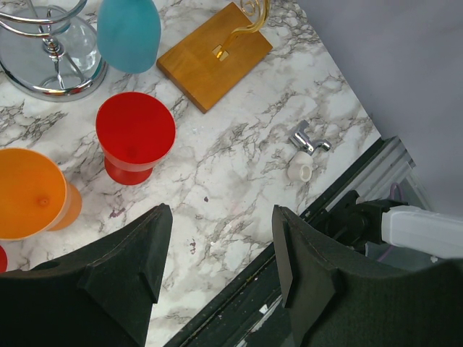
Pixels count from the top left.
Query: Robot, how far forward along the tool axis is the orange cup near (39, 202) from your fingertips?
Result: Approx. 12 cm.
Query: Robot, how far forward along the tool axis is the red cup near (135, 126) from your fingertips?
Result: Approx. 17 cm.
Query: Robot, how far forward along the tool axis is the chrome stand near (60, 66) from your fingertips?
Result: Approx. 32 cm.
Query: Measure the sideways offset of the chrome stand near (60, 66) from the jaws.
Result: Left: 26 cm.
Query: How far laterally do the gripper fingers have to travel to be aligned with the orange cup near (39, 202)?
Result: Left: 24 cm.
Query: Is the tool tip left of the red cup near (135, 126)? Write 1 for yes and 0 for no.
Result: 0
